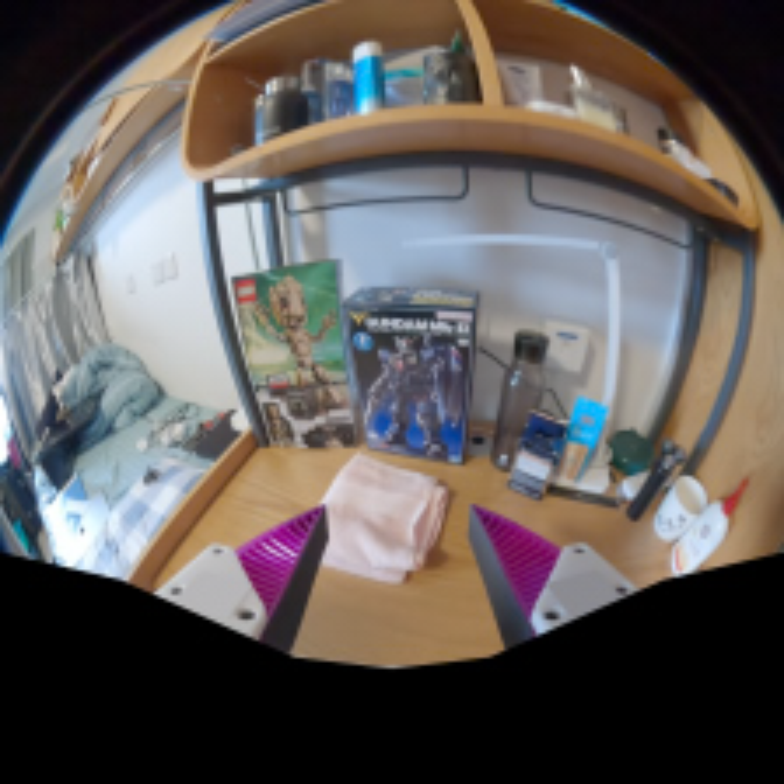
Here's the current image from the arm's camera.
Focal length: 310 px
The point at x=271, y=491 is 0 inches above the tabletop.
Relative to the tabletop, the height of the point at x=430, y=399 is 6 inches.
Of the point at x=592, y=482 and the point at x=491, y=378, the point at x=592, y=482 is lower.
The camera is 17 inches above the tabletop.
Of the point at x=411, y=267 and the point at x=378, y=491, the point at x=411, y=267 is higher.
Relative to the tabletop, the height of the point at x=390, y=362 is 8 inches.
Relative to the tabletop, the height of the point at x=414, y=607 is 0 inches.
